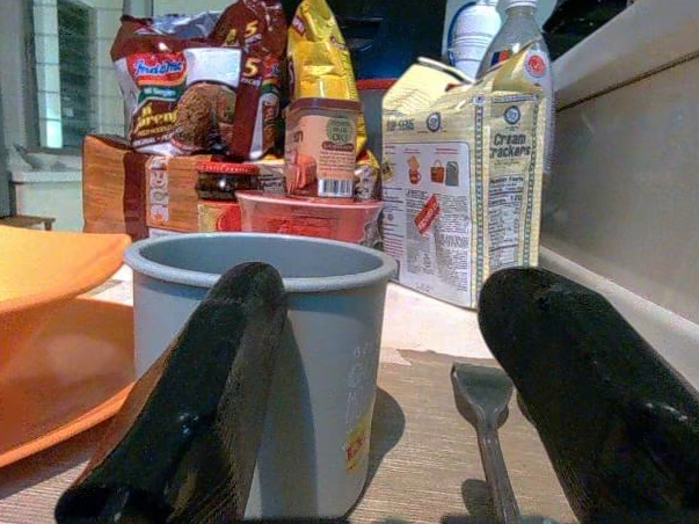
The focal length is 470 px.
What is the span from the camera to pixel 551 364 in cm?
7.7

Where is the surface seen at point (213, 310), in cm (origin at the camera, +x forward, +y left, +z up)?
(7.6, 2.2, -0.8)

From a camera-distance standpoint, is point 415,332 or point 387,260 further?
point 415,332

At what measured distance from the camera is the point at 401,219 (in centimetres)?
44.3

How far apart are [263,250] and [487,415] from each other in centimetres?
11.5

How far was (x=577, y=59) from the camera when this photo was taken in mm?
398

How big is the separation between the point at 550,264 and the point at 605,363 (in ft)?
1.54

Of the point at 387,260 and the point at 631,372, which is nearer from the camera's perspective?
the point at 631,372

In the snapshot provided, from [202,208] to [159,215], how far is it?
8.8 cm

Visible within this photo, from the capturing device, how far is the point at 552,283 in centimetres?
8.3

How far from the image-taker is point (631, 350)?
0.217 ft

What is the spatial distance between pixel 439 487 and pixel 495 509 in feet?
0.06

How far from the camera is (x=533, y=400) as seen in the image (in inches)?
3.36

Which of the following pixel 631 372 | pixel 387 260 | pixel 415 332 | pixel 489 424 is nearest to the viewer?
pixel 631 372

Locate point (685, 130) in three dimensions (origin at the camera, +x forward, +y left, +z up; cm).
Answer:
(28.6, -21.1, 8.2)

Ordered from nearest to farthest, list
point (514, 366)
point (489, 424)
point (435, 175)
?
point (514, 366)
point (489, 424)
point (435, 175)

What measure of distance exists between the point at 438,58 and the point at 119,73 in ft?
1.25

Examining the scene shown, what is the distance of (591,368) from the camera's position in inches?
2.59

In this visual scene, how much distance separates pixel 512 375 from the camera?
0.09m

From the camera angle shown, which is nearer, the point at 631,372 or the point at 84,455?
the point at 631,372

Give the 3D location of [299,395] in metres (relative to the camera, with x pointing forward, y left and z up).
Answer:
(0.121, 0.013, -0.034)

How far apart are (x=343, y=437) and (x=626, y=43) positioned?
0.33 metres

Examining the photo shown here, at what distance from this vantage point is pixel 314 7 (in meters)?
0.45
